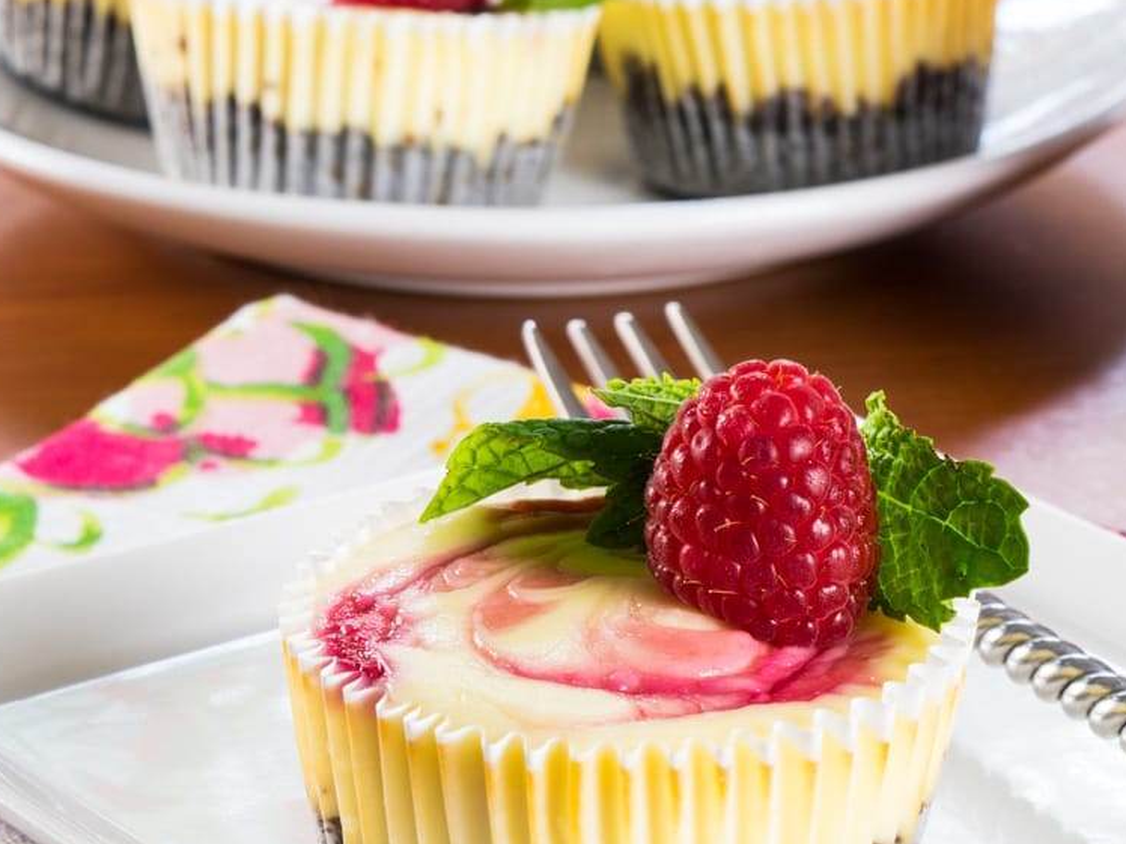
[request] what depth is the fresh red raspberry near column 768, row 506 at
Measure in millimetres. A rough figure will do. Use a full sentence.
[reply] The fresh red raspberry near column 768, row 506 lies at roughly 411 millimeters from the camera.
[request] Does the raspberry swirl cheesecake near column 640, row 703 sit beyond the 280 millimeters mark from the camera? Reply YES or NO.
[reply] YES
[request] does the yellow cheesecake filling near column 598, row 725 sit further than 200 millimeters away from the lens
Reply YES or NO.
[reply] YES
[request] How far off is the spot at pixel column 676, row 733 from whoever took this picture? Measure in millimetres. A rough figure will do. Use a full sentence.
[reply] The spot at pixel column 676, row 733 appears at a camera distance of 405 millimeters.
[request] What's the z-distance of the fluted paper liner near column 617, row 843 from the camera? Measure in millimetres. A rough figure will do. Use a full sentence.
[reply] Along the camera's viewing axis, the fluted paper liner near column 617, row 843 is 406 millimeters out.
